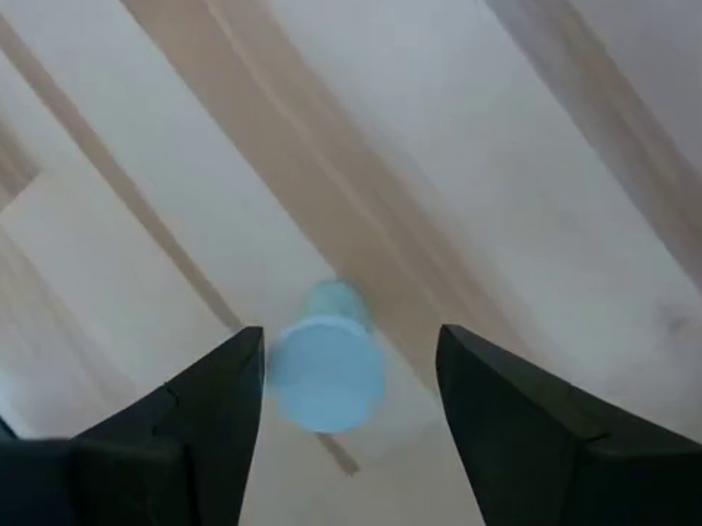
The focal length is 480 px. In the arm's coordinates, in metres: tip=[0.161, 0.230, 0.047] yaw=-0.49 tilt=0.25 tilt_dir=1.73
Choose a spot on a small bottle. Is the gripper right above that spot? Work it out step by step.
Small bottle: at (325, 376)
Where the gripper would land: (354, 345)
Error right in the image ≈ -0.006 m
Error up in the image ≈ -0.006 m
Image right, in the arm's axes = (cos(yaw), sin(yaw)) = (cos(-0.49), sin(-0.49)) = (0.882, -0.471)
Image up, in the arm's axes = (-sin(yaw), cos(yaw)) = (0.471, 0.882)
Move = error right * image right + error up * image up = -0.006 * (0.882, -0.471) + (-0.006) * (0.471, 0.882) = (-0.008, -0.002) m
Goal = tip + move = (0.161, 0.230) + (-0.008, -0.002) = (0.153, 0.228) m
Length of the move = sqrt((-0.008)^2 + (-0.002)^2) = 0.008 m
Lined up (within 0.02 m)? 0.008 < 0.02, so yes
